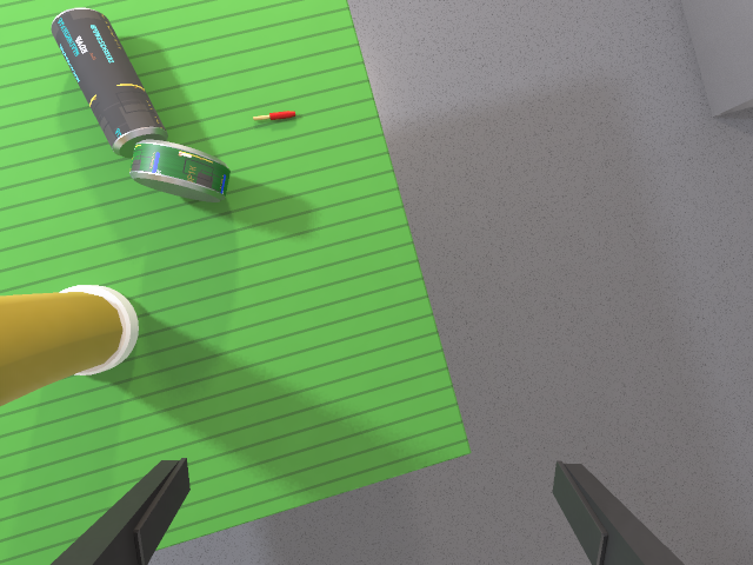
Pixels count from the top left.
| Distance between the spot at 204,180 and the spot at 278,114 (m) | 0.121 m |
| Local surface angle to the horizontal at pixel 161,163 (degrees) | 2° |
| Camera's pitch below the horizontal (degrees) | 86° |
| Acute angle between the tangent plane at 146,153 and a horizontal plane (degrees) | 25° |
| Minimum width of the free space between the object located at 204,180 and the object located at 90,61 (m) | 0.009 m |
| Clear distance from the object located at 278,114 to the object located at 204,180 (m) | 0.064 m |
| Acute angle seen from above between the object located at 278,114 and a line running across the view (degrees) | 9° |
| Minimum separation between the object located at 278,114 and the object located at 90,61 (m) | 0.087 m |
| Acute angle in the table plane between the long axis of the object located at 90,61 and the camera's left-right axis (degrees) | 63° |
